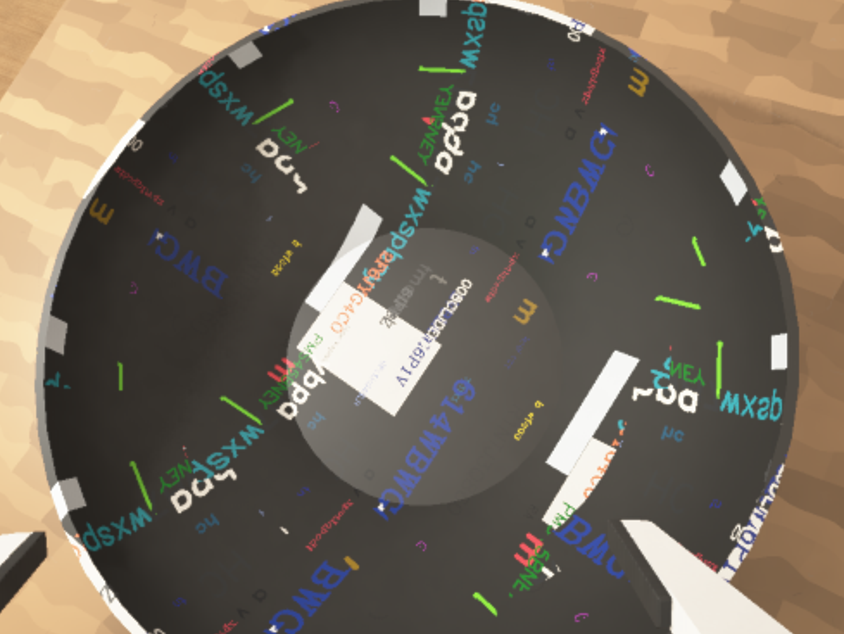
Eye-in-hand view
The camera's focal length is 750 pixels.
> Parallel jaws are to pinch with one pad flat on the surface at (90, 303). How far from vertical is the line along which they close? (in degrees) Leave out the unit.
66
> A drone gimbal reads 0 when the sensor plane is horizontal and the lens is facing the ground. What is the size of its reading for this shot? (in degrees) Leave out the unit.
16
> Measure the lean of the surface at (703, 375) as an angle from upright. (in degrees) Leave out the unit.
35
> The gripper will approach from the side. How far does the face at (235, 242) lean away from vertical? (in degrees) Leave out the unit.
42
